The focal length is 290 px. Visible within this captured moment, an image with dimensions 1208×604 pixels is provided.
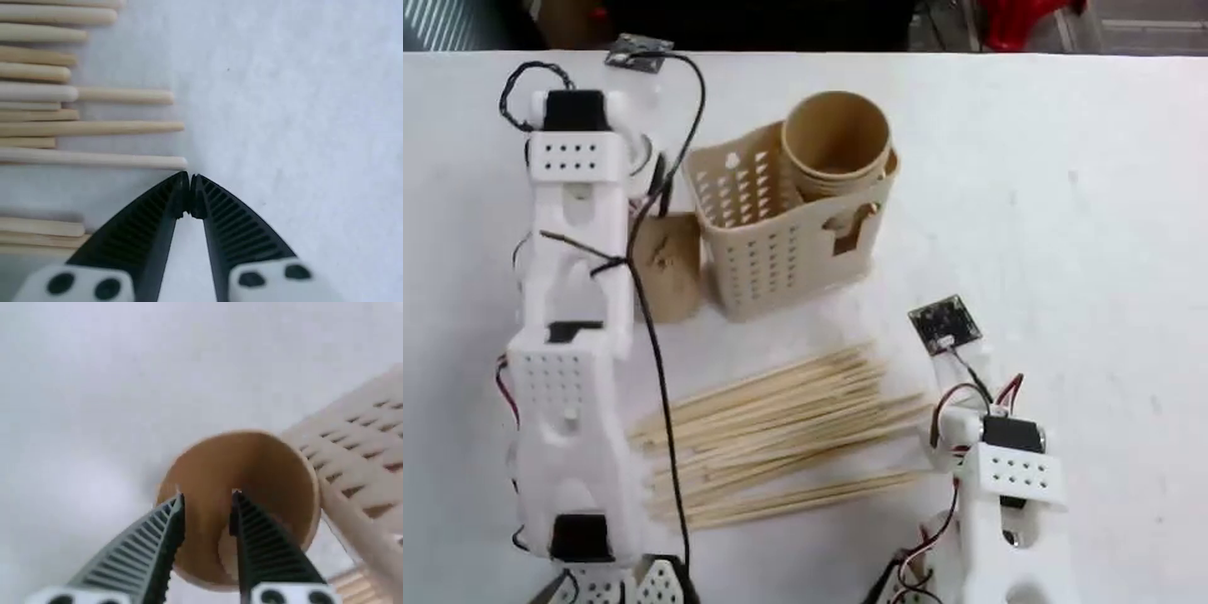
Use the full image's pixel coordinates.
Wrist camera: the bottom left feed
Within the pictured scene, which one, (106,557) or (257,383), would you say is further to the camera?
(257,383)

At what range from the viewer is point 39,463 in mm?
194

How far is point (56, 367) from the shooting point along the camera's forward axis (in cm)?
17.5

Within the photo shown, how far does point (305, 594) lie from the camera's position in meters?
0.074

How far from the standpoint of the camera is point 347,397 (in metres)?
0.177

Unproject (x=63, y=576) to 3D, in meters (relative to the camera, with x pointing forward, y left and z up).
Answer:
(0.227, 0.104, -0.101)

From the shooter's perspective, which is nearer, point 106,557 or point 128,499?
point 106,557

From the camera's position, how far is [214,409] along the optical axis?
181 mm

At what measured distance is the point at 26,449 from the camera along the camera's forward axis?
0.191 metres

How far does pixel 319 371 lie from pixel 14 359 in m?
0.183

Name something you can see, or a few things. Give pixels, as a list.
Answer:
- paper cup (265, 466)

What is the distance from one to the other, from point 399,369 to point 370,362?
1.7 cm

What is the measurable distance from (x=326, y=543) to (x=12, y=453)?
0.747 ft

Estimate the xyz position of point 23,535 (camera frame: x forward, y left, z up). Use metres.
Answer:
(0.213, 0.127, -0.064)

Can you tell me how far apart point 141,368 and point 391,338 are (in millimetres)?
147

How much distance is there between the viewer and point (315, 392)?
17.6 cm

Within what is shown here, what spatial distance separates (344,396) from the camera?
17.7cm
